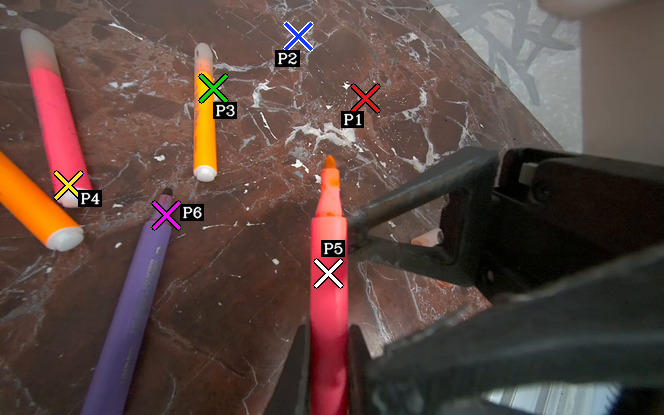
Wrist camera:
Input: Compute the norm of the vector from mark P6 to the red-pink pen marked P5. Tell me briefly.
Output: Approximately 12.6 cm.
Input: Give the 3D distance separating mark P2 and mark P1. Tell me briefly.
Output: Around 11.5 cm.
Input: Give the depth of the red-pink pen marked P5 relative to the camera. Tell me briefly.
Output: 8.9 cm, roughly.
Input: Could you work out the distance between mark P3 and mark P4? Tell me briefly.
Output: My estimate is 12.5 cm.
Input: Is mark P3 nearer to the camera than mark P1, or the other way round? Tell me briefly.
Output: Going with mark P3.
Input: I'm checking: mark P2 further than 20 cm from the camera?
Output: yes
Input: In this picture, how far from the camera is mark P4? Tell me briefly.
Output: 13.7 cm.
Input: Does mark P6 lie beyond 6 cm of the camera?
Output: yes
